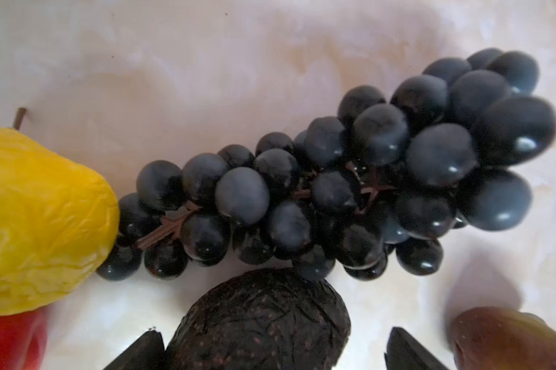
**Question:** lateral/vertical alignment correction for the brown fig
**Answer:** Right 114 millimeters and down 23 millimeters.

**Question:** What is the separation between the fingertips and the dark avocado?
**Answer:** 21 millimeters.

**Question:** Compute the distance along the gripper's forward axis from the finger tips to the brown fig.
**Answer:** 8 millimeters.

